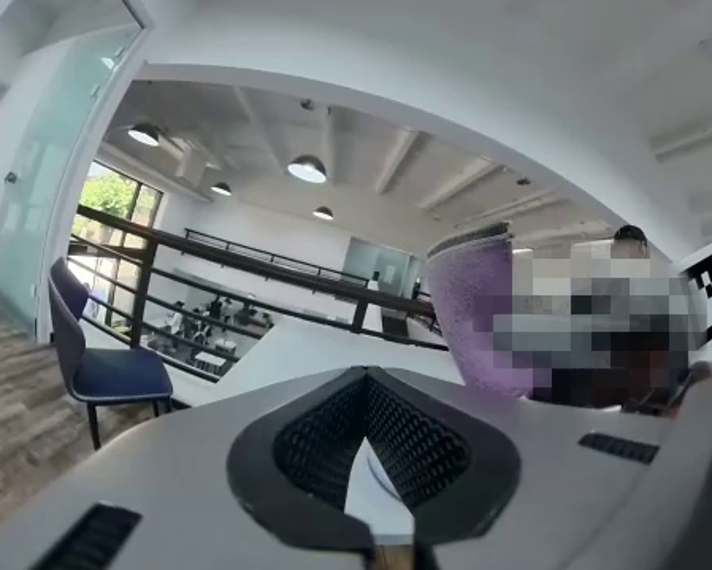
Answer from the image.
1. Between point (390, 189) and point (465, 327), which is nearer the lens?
point (465, 327)
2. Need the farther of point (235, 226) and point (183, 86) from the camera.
point (235, 226)
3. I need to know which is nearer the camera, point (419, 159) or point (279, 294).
point (419, 159)
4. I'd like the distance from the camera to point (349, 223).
approximately 6.93 m
